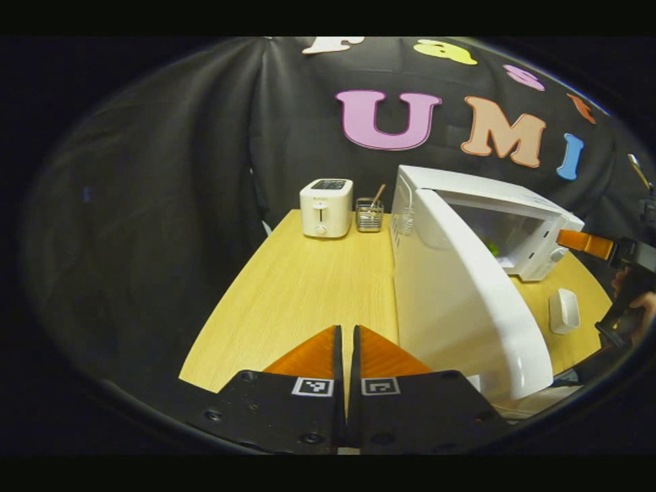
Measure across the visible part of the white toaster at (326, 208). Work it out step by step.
Physical size ≈ 13.2 cm
Opposite edges: (301, 208), (351, 208)
Size in pixels = 351 - 301 = 50 px
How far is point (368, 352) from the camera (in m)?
0.104
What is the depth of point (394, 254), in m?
0.495
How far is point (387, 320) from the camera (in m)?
0.361
